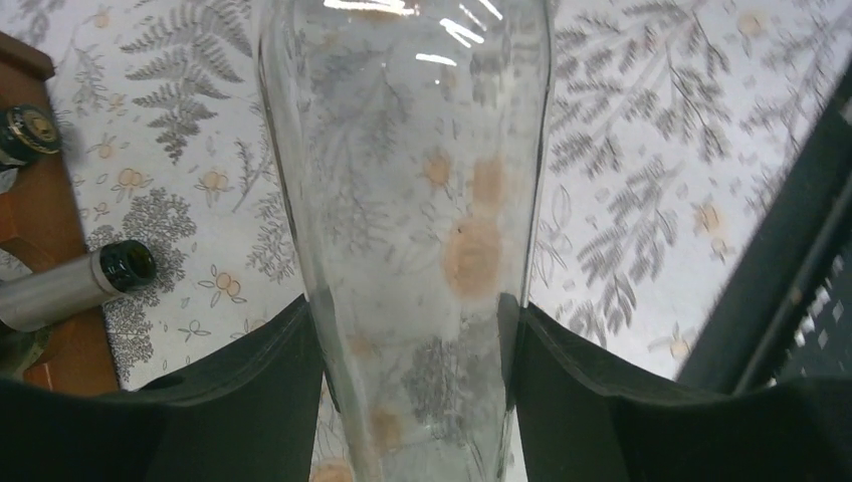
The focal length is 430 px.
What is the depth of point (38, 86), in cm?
27.7
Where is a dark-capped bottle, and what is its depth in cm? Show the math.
Pixel: (54, 293)
Opposite edges: (64, 263), (82, 310)
Apparent span = sqrt((82 - 64)^2 + (310 - 263)^2) = 50 px
True span ≈ 2.6 cm
Distance from the camera = focal length * true span / apparent span = 430 * 2.6 / 50 = 22.4 cm
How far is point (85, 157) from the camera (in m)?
0.274
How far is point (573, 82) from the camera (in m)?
0.221
